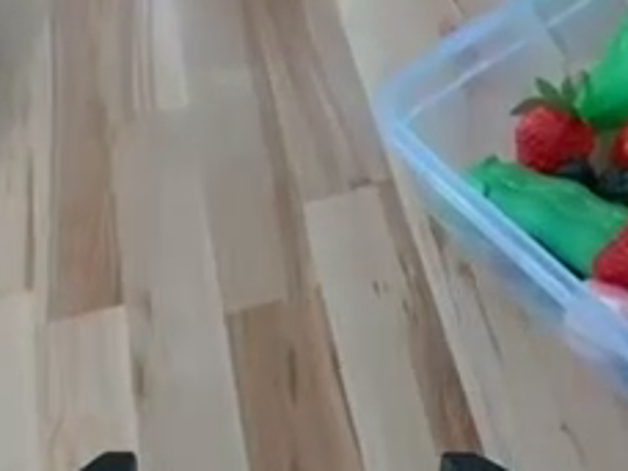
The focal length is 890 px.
Q: Determine whether the point at (409, 406) or the point at (252, 161) is closer to the camera. Tell me briefly.
A: The closer one is the point at (409, 406).
Q: Determine whether the point at (615, 329) or the point at (144, 282) is closer to the camera. Tell me briefly.
A: The closer one is the point at (615, 329).
Q: How far apart are the point at (615, 329) and the point at (92, 216) in real space, point to point? Tell me briefly.
A: ~25.5 centimetres
